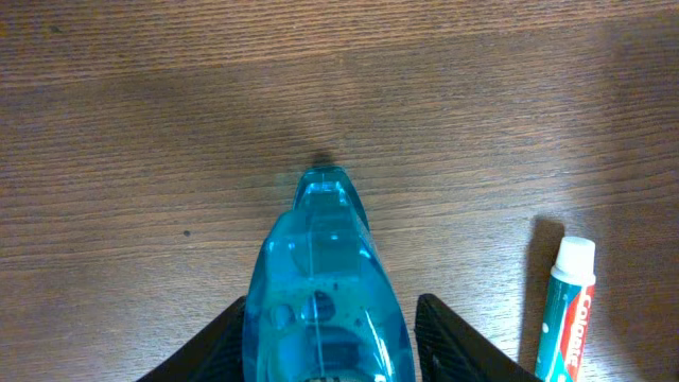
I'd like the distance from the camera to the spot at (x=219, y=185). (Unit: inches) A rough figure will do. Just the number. 8
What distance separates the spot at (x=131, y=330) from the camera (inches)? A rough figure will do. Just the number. 8
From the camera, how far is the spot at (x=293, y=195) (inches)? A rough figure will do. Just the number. 8
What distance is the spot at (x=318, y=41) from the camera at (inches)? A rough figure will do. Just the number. 7
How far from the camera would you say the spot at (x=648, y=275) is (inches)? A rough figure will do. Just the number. 8
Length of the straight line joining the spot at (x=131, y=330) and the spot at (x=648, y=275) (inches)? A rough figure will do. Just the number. 13
